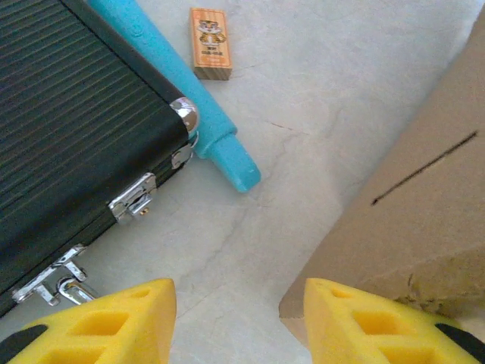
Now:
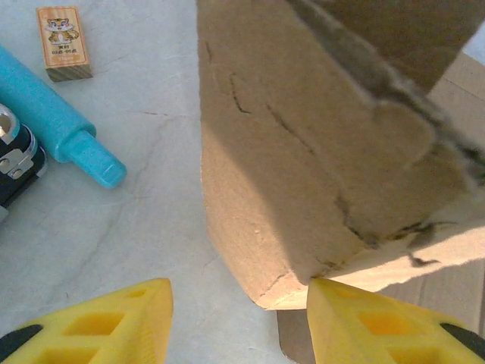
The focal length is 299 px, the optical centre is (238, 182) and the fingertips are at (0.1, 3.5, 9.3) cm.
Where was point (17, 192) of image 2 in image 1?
[166, 180]
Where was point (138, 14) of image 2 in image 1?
[272, 27]
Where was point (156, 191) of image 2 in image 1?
[277, 202]
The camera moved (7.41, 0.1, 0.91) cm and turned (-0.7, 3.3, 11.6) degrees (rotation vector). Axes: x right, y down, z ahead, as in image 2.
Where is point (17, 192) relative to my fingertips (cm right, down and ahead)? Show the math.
Same point in image 1: (166, 180)
Lens distortion: small
Corrected for the turn = (166, 180) rotated by (0.7, -3.3, -11.6) degrees = (148, 193)
Disparity in x = 148 - 17 = 131 px
Pixels from centre = 148 - 238 = -90 px
Depth = (focal length * move right - pixels from centre * move ahead) / disparity = (299 * 7.41 - (-90) * 0.91) / 131 = (2215.59 - (-81.9)) / 131 = 2297.49 / 131 = 17.5 cm
Right of the camera: about -13.1 cm
Down from the camera: about 0.6 cm
From the fingertips = (right, down, depth) - fingertips = (-13.1, 0.6, 17.5) - (0.1, 3.5, 9.3) = (-13.2, -2.9, 8.2) cm
Would the fingertips close on that exact spot? no
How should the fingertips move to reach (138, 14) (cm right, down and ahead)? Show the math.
Same point in image 1: (272, 27)
Lens distortion: small
Corrected for the turn = (272, 27) rotated by (0.7, -3.3, -11.6) degrees = (223, 21)
Disparity in x = 223 - 138 = 85 px
Pixels from centre = 223 - 238 = -15 px
Depth = (focal length * move right - pixels from centre * move ahead) / disparity = (299 * 7.41 - (-15) * 0.91) / 85 = (2215.59 - (-13.65)) / 85 = 2229.24 / 85 = 26.2 cm
Right of the camera: about -8.9 cm
Down from the camera: about -14.9 cm
From the fingertips = (right, down, depth) - fingertips = (-8.9, -14.9, 26.2) - (0.1, 3.5, 9.3) = (-9.0, -18.4, 16.9) cm
Would the fingertips close on that exact spot? no
